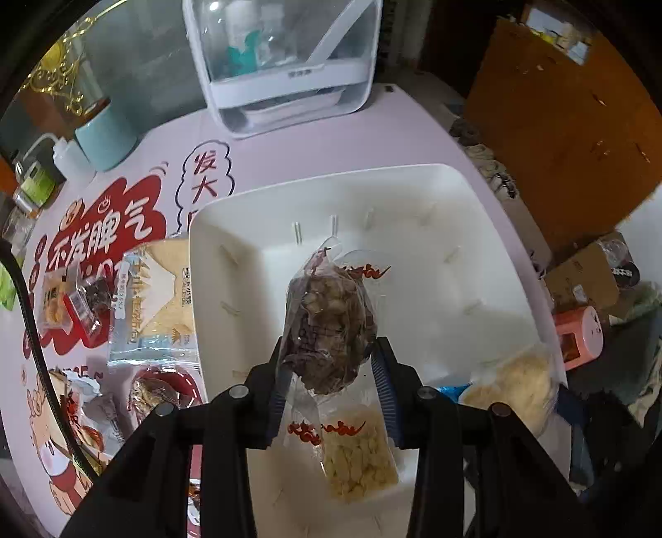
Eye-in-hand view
**Compared to the dark snack bag at column 328, row 327, how much farther from the lens is the pale puffed-snack pack at column 358, row 455? Measure in cm. Digits only.**
7.1

**From the camera's point of view, is the table at column 413, row 132 or the white bin at column 215, row 265 farther away?**
table

**In three-dimensional space, how far apart are point column 259, row 119 and the table at column 413, row 132? Measure in cm. Digits only.**
25.1

**Between point column 329, row 313 and point column 430, row 235, which is at greater depth?**
point column 430, row 235

**What's the straight distance from the pale puffed-snack pack at column 358, row 455 over to the dark snack bag at column 328, row 327? Measure in cm. Digits only.**
14.2

**Determine whether point column 447, row 294 is positioned farther from the camera than point column 202, row 146. True or false?**
false

**Depth to point column 158, row 398, please. Measure in cm. Digits only.**
17.8

